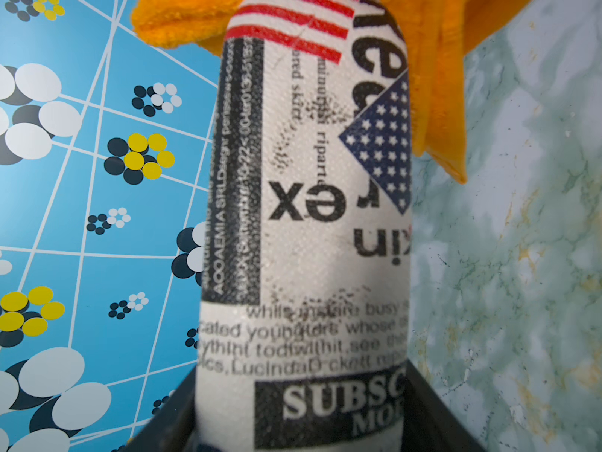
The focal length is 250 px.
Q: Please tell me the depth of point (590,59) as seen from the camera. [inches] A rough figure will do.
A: 7 in.
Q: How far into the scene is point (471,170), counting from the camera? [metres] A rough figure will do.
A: 0.23 m.
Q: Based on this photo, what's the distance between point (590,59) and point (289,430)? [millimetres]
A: 284 mm.
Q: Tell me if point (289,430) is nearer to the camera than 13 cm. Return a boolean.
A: True
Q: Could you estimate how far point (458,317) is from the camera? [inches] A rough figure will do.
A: 9 in.
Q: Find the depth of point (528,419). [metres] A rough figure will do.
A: 0.18 m.
